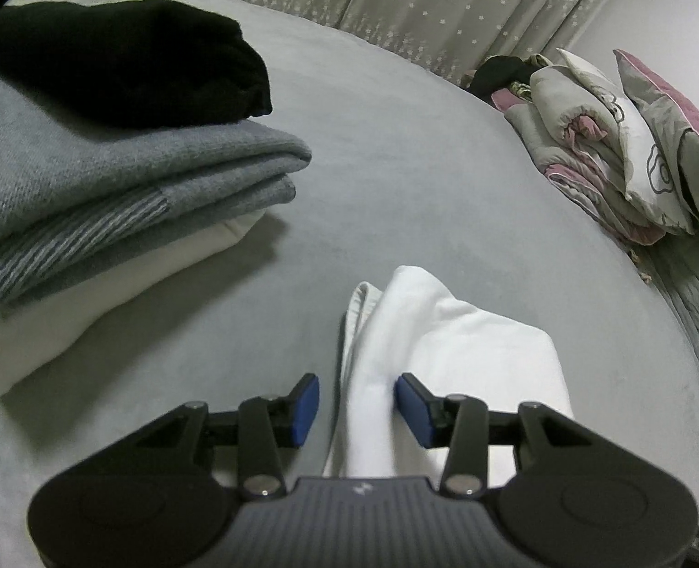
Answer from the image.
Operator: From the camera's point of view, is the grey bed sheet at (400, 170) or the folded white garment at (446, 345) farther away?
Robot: the grey bed sheet
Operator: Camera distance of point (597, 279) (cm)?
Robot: 44.9 centimetres
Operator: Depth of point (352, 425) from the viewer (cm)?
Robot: 13.7 centimetres
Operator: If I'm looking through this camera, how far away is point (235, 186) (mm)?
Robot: 134 millimetres
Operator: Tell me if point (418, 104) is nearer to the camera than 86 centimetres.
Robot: yes
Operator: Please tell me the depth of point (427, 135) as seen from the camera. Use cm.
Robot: 47.9 centimetres
